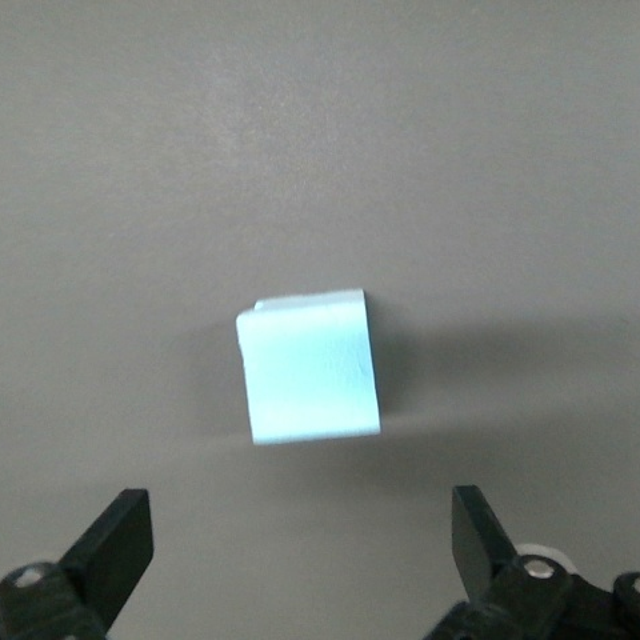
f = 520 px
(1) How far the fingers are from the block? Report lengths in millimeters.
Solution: 78
